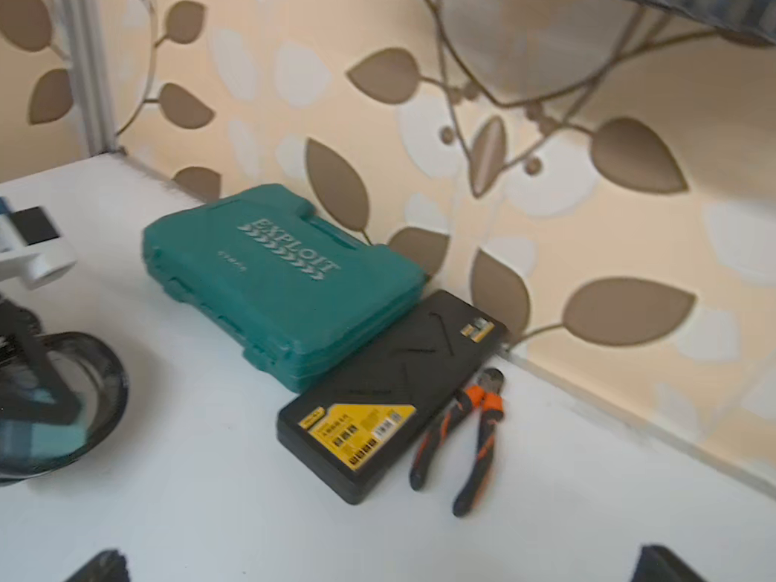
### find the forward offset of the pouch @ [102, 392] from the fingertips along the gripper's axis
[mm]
227

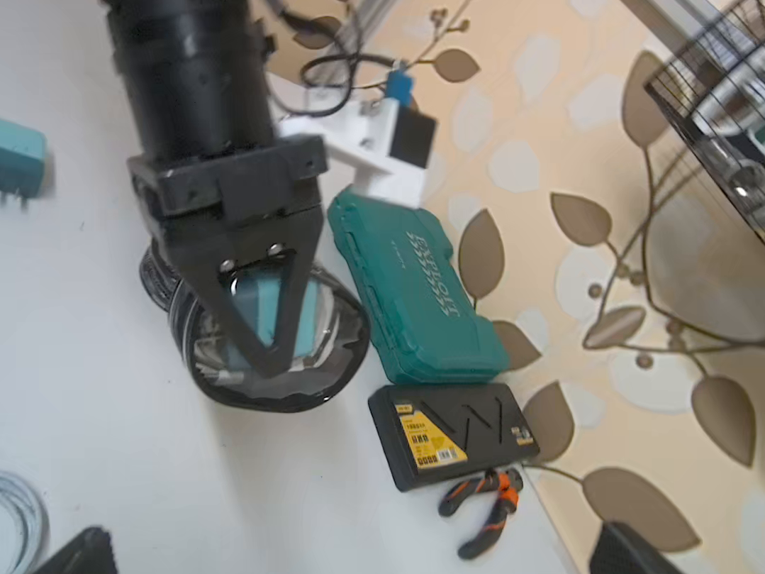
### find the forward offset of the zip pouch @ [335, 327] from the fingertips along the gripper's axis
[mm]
199

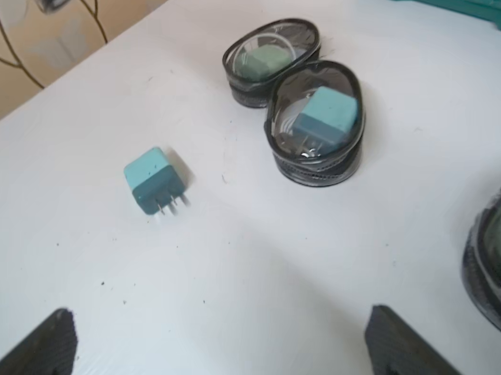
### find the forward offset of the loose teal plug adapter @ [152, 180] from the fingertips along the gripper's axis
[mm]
170

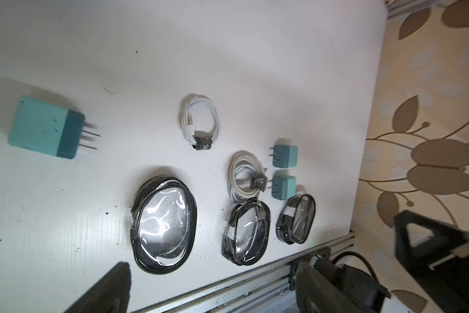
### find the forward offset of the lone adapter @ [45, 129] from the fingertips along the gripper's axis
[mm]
89

